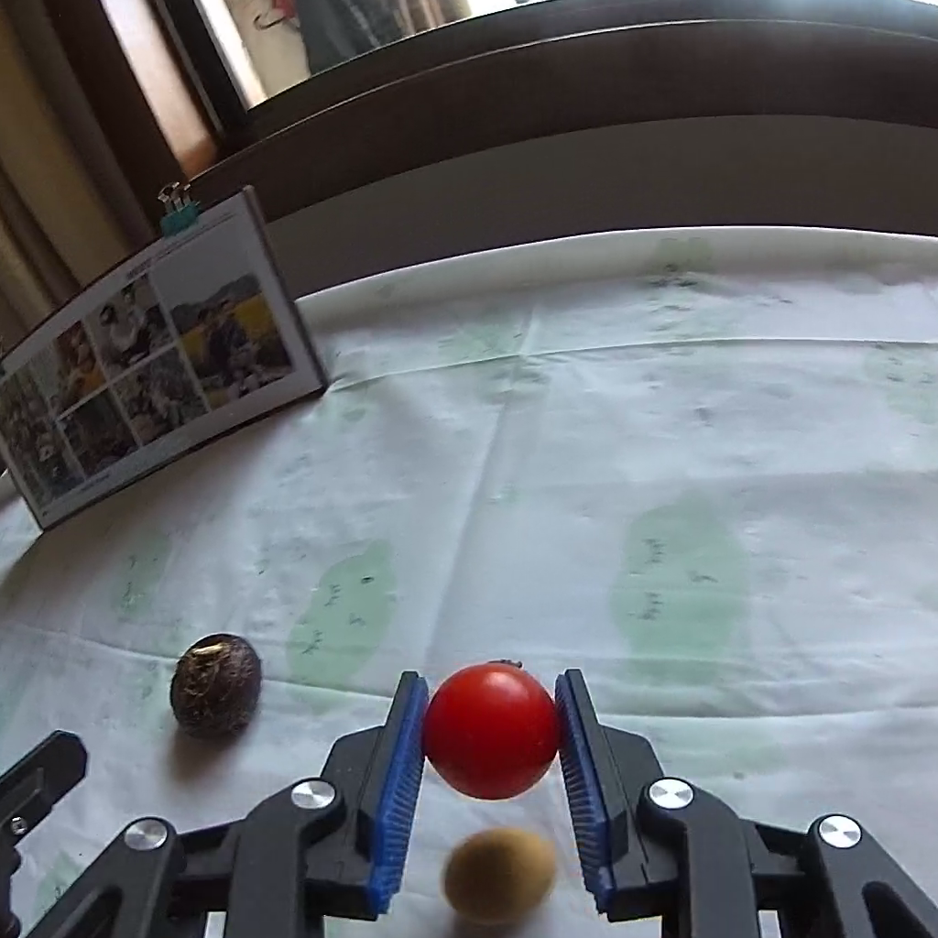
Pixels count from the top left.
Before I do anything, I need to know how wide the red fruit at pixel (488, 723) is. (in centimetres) around 2.8cm
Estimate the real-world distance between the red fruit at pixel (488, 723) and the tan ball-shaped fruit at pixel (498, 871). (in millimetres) around 44mm
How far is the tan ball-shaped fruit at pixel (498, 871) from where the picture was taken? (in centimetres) around 11.6cm
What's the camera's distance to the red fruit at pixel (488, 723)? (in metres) around 0.105m
